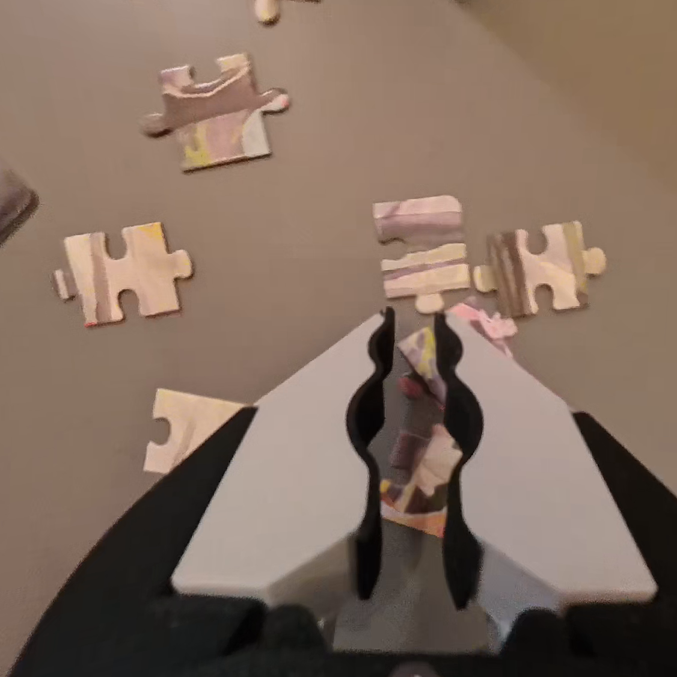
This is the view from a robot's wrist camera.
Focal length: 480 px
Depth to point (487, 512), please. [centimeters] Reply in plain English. In this image, the depth of point (487, 512) is roughly 7.0 cm.
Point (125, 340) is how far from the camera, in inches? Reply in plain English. The estimated depth of point (125, 340) from the camera is 7.5 in.
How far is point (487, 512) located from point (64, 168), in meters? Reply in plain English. The straight-line distance between point (487, 512) and point (64, 168) is 0.185 m.
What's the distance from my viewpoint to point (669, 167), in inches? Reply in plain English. The z-distance from the camera to point (669, 167) is 6.4 in.
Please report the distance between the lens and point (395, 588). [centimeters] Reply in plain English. Along the camera's viewing axis, point (395, 588) is 18.2 cm out.
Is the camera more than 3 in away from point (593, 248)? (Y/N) Y
